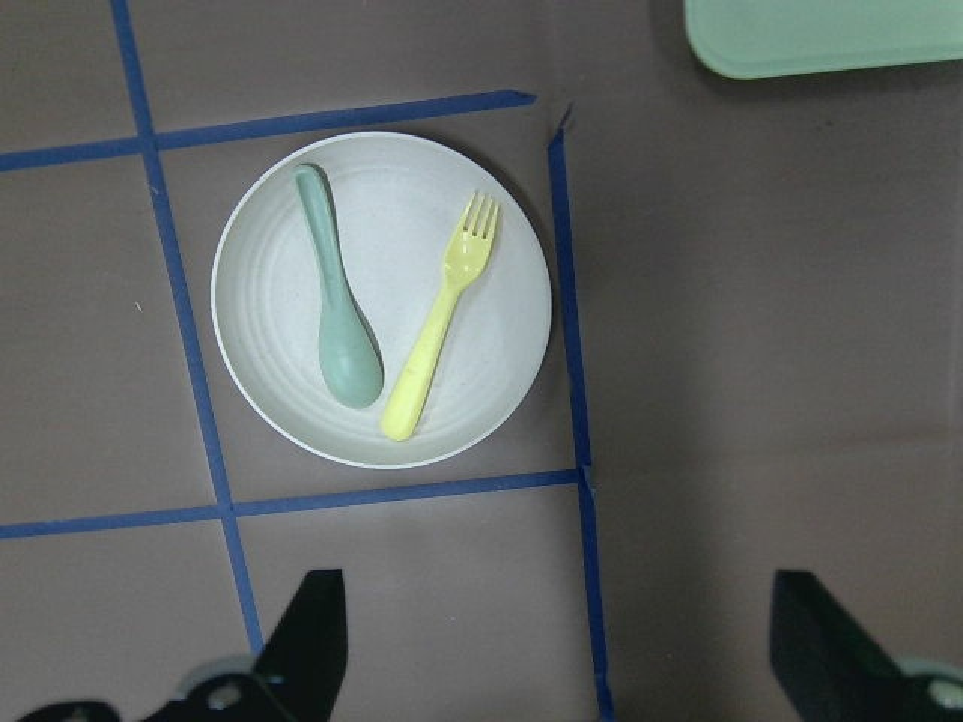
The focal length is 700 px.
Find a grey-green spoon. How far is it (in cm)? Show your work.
Pixel: (352, 369)
Opposite edges: (296, 169), (362, 407)
Span in the image = √((362 - 296)² + (407 - 169)²) = 247 px
Actual span ≈ 15.0 cm
Distance = focal length · actual span / span in the image = 700 · 15.0 / 247 = 42.5 cm
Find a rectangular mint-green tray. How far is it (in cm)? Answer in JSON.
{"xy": [747, 38], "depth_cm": 40.3}
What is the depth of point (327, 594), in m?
0.127
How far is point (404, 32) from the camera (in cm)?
40.5
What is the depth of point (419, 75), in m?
0.411
